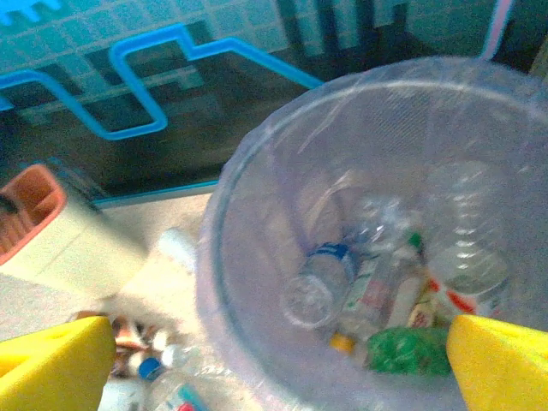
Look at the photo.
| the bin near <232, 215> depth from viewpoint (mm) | 265 |
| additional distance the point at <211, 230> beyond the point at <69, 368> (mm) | 173 |
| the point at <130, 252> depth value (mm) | 567 |
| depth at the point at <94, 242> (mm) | 496 |
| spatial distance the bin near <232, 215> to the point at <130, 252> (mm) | 375 |
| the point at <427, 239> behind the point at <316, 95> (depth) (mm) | 73 |
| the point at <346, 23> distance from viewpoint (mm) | 392 |
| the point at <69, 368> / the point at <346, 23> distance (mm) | 427 |
